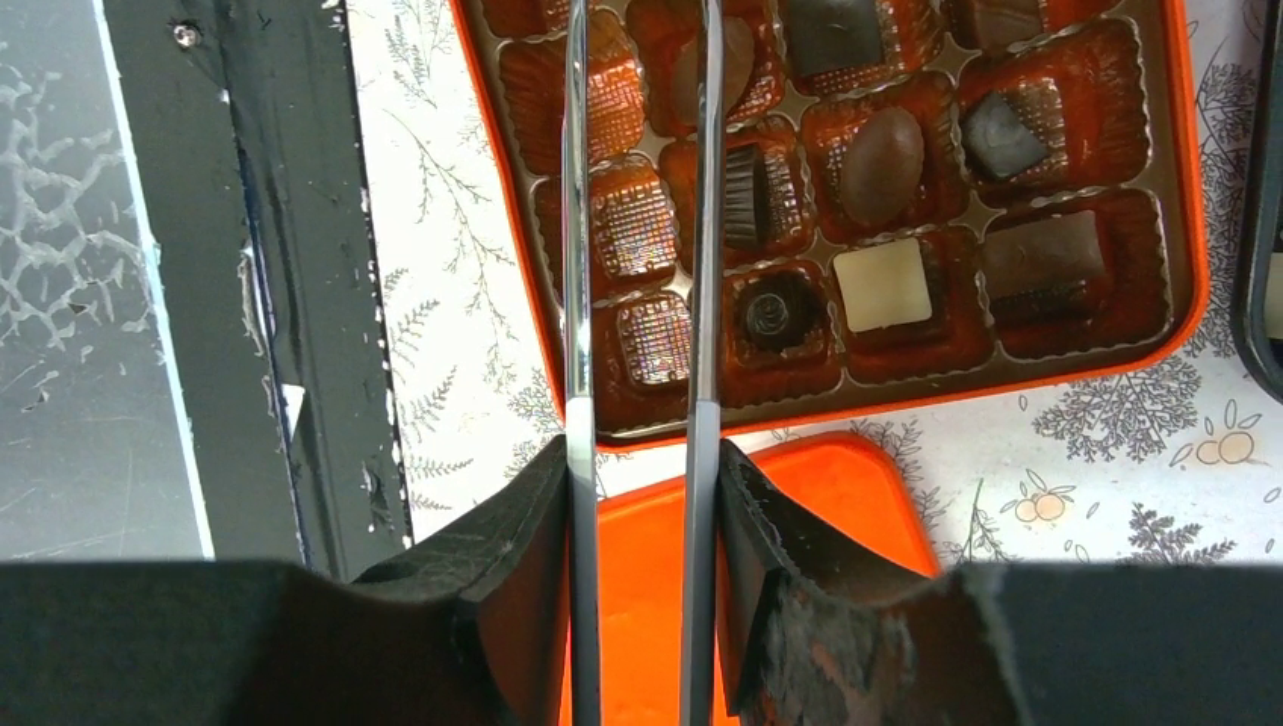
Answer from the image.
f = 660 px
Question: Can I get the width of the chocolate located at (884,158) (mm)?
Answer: 24 millimetres or so.

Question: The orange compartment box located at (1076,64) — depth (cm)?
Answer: The orange compartment box located at (1076,64) sits about 18.2 centimetres away.

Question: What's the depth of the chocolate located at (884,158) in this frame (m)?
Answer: I'd estimate 0.206 metres.

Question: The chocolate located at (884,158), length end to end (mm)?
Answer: 37 millimetres or so.

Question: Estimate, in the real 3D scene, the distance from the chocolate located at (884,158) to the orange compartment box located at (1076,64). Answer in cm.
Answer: ~5.5 centimetres

